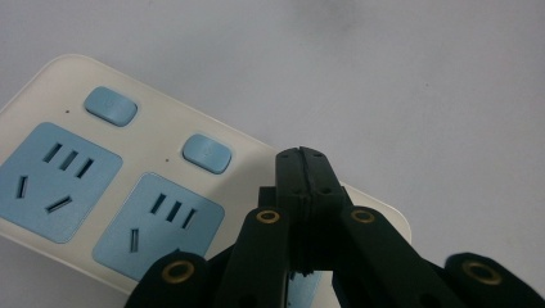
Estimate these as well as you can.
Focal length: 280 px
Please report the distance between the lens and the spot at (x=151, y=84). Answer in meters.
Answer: 0.15 meters
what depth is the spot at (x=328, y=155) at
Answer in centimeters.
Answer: 15 centimeters
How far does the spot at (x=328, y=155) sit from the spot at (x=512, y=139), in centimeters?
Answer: 13 centimeters
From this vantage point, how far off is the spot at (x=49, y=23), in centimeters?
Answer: 15 centimeters
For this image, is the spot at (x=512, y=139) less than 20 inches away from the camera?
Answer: yes
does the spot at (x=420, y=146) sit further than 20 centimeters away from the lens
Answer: no
